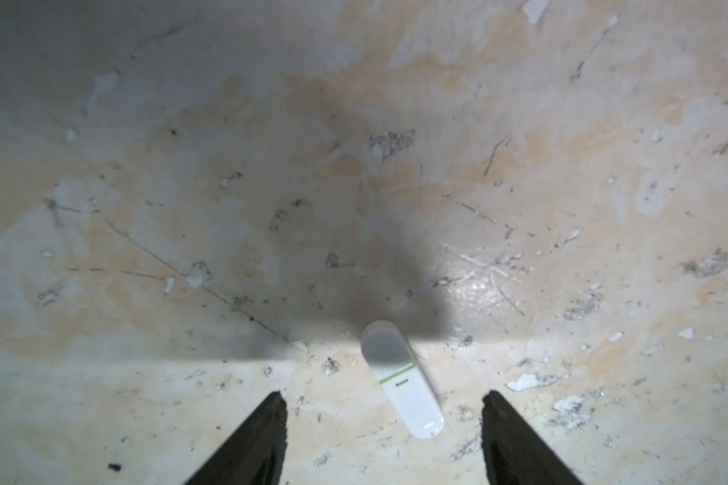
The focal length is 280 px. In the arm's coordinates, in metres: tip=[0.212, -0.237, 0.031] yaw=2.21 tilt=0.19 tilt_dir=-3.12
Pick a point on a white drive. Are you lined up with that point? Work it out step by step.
White drive: at (402, 381)
Spot straight below the gripper: (389, 373)
Gap right in the picture: about 0.005 m
Gap up in the picture: about -0.004 m
Picture right, in the arm's axes = (cos(yaw), sin(yaw)) = (cos(2.21), sin(2.21)) = (-0.597, 0.803)
Picture up, in the arm's axes = (-sin(yaw), cos(yaw)) = (-0.803, -0.597)
Move = gap right * picture right + gap up * picture up = 0.005 * (-0.597, 0.803) + (-0.004) * (-0.803, -0.597) = (0.000, 0.006) m
Goal = tip + move = (0.212, -0.237) + (0.000, 0.006) = (0.212, -0.231) m
Distance to move = sqrt(0.000^2 + 0.006^2) = 0.006 m
Lined up (within 0.02 m)? 0.006 < 0.02, so yes
